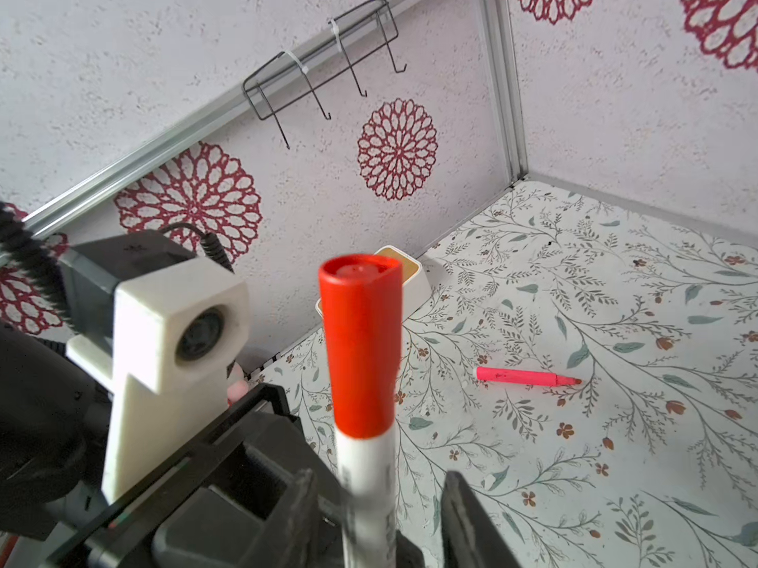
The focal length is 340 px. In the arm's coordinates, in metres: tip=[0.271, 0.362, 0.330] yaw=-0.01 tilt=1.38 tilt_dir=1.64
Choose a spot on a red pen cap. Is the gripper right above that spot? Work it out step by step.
Red pen cap: pixel (357, 402)
Spot straight below the gripper: (375, 490)
Error right in the image ≈ 0.011 m (as if seen from straight overhead; perspective puts the point's pixel left of the landing spot)
Error up in the image ≈ 0.002 m
Image right, in the arm's axes = (cos(yaw), sin(yaw)) = (cos(-0.01), sin(-0.01)) = (1.000, -0.010)
Image up, in the arm's axes = (-sin(yaw), cos(yaw)) = (0.010, 1.000)
Move = error right × image right + error up × image up = 0.011 × (1.000, -0.010) + 0.002 × (0.010, 1.000) = (0.011, 0.002) m
New position = tip + move = (0.271, 0.362) + (0.011, 0.002) = (0.282, 0.364) m
Length of the move = √(0.011² + 0.002²) = 0.011 m
Lined up (within 0.02 m)? 0.011 < 0.02, so yes
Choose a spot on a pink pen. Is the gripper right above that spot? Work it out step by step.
Pink pen: pixel (523, 377)
Spot straight below the gripper: (375, 490)
Error right in the image ≈ 0.072 m
Error up in the image ≈ 0.224 m
Image right, in the arm's axes = (cos(yaw), sin(yaw)) = (cos(-0.01), sin(-0.01)) = (1.000, -0.010)
Image up, in the arm's axes = (-sin(yaw), cos(yaw)) = (0.010, 1.000)
Move = error right × image right + error up × image up = 0.072 × (1.000, -0.010) + 0.224 × (0.010, 1.000) = (0.074, 0.223) m
New position = tip + move = (0.271, 0.362) + (0.074, 0.223) = (0.345, 0.585) m
Length of the move = √(0.074² + 0.223²) = 0.235 m
Lined up (within 0.02 m)? 0.235 ≥ 0.02, so no
